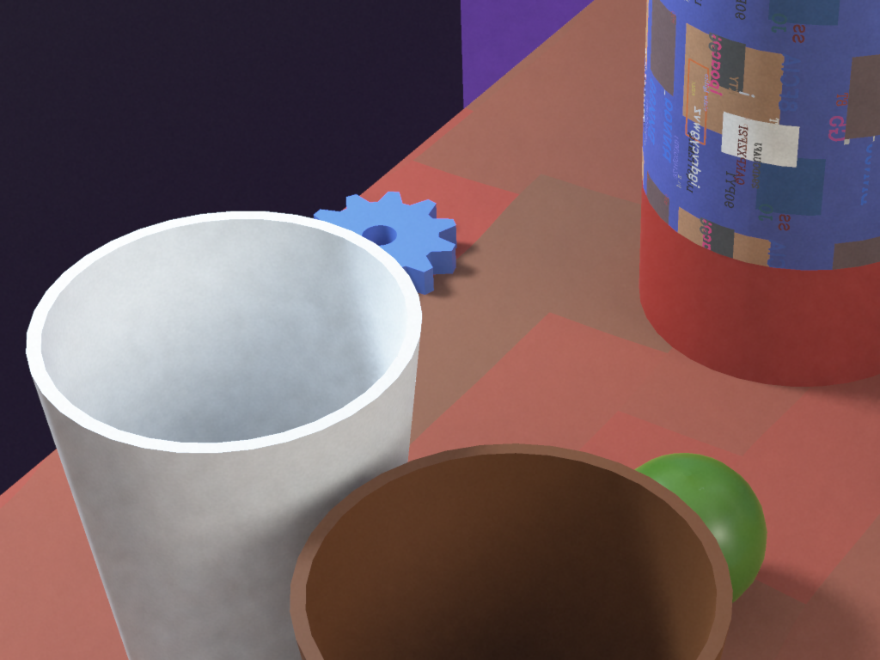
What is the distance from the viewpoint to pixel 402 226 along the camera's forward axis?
26.36 inches

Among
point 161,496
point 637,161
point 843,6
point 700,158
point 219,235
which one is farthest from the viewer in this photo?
point 637,161

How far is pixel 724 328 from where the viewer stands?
2.013ft

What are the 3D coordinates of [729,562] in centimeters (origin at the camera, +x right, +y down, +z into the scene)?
(6.8, 5.5, 52.5)

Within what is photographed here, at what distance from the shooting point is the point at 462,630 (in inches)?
18.74

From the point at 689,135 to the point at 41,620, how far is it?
20.8 cm

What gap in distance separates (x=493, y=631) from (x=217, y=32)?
2.247ft

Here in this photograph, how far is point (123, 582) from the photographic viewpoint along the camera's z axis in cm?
47.8

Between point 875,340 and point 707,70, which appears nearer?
point 707,70

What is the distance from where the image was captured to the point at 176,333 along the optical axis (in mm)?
510

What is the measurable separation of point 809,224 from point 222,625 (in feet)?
0.661

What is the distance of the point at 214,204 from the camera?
1.164 metres

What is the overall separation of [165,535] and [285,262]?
0.077 m

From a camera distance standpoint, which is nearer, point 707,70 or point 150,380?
point 150,380

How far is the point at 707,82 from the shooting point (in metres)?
0.572

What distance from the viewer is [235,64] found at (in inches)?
44.85

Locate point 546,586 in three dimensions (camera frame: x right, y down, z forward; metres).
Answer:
(0.022, 0.054, 0.471)

